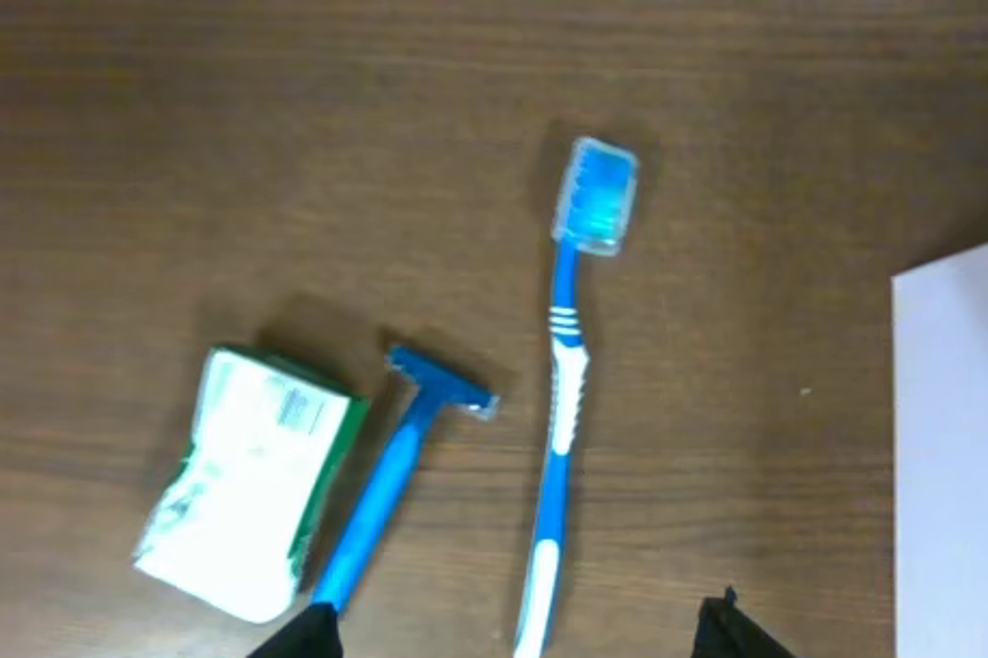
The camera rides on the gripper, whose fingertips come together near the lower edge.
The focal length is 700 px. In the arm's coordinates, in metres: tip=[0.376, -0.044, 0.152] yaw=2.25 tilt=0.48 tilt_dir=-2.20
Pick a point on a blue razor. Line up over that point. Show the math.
Blue razor: pixel (443, 389)
Going straight down, the gripper lands at: (580, 487)
Gap right in the image: about -0.047 m
Gap up in the image: about 0.036 m
Image right, in the arm's axes = (cos(yaw), sin(yaw)) = (cos(2.25), sin(2.25)) = (-0.628, 0.778)
Image up, in the arm's axes = (-sin(yaw), cos(yaw)) = (-0.778, -0.628)
Move = gap right * image right + gap up * image up = -0.047 * (-0.628, 0.778) + 0.036 * (-0.778, -0.628) = (0.002, -0.059) m
New position = tip + move = (0.376, -0.044) + (0.002, -0.059) = (0.378, -0.103) m
Length of the move = sqrt(0.002^2 + (-0.059)^2) = 0.059 m
Lined up already (within 0.02 m)? 0.059 >= 0.02, so no
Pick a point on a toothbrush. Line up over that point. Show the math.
Toothbrush: pixel (600, 175)
Going straight down, the gripper lands at: (580, 487)
Gap right in the image: about 0.008 m
Gap up in the image: about 0.108 m
Image right, in the arm's axes = (cos(yaw), sin(yaw)) = (cos(2.25), sin(2.25)) = (-0.628, 0.778)
Image up, in the arm's axes = (-sin(yaw), cos(yaw)) = (-0.778, -0.628)
Move = gap right * image right + gap up * image up = 0.008 * (-0.628, 0.778) + 0.108 * (-0.778, -0.628) = (-0.089, -0.062) m
New position = tip + move = (0.376, -0.044) + (-0.089, -0.062) = (0.287, -0.106) m
Length of the move = sqrt((-0.089)^2 + (-0.062)^2) = 0.108 m
Lined up already (within 0.02 m)? 0.108 >= 0.02, so no
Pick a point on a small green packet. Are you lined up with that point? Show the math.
Small green packet: pixel (279, 419)
Going straight down, the gripper lands at: (580, 487)
Gap right in the image: about -0.099 m
Gap up in the image: about 0.025 m
Image right, in the arm's axes = (cos(yaw), sin(yaw)) = (cos(2.25), sin(2.25)) = (-0.628, 0.778)
Image up, in the arm's axes = (-sin(yaw), cos(yaw)) = (-0.778, -0.628)
Move = gap right * image right + gap up * image up = -0.099 * (-0.628, 0.778) + 0.025 * (-0.778, -0.628) = (0.043, -0.093) m
New position = tip + move = (0.376, -0.044) + (0.043, -0.093) = (0.419, -0.137) m
Length of the move = sqrt(0.043^2 + (-0.093)^2) = 0.102 m
Lined up (within 0.02 m)? 0.102 >= 0.02, so no
